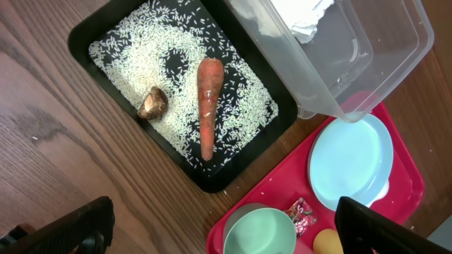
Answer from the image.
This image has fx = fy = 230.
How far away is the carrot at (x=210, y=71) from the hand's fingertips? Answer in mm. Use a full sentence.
The distance separating the carrot at (x=210, y=71) from the fingertips is 234mm.
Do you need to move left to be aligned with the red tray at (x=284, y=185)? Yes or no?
No
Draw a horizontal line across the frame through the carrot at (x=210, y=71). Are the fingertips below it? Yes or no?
Yes.
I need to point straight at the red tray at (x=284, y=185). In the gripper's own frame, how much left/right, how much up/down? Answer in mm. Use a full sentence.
In the gripper's frame, pointing the fingers straight at the red tray at (x=284, y=185) calls for a shift of 101mm right and 193mm down.
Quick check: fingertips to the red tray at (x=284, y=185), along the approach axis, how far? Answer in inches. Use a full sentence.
The approach depth from the fingertips to the red tray at (x=284, y=185) is about 9.5in.
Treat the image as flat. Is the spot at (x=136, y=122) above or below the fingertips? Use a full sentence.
In the image, the spot at (x=136, y=122) is above the fingertips.
